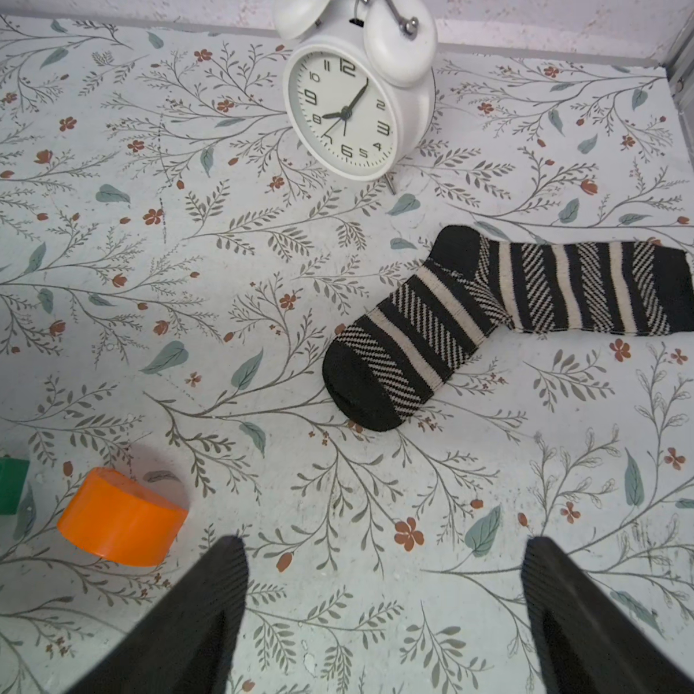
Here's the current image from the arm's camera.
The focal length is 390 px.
How far to the side of the end effector does the striped sock at (511, 313) lie?
Answer:
It's 0.098 m to the right.
How far ahead of the fingertips, along the approach axis, is the striped sock at (511, 313)?
Answer:
That'd be 0.221 m.
